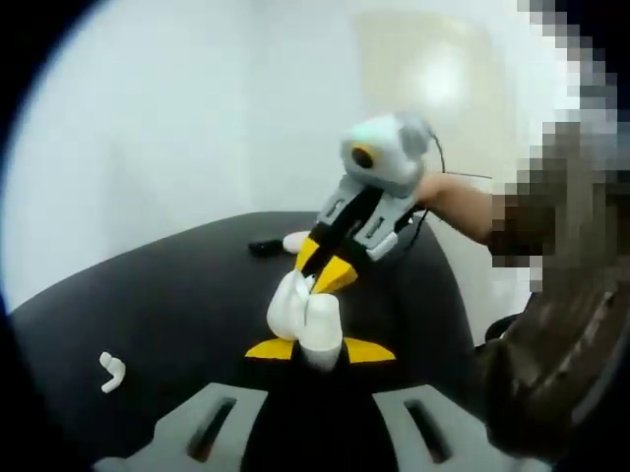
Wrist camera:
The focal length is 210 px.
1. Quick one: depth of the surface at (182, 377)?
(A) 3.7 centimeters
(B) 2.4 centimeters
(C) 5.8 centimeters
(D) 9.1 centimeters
D
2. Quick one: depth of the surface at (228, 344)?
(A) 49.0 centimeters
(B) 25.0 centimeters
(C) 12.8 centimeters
C
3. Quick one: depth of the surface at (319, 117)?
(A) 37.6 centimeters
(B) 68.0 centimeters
B
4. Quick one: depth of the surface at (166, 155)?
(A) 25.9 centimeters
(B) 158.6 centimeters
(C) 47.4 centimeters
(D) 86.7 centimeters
C
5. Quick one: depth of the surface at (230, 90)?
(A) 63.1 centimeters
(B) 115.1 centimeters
A
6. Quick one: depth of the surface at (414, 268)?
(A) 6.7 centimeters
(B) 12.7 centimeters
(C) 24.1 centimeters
C
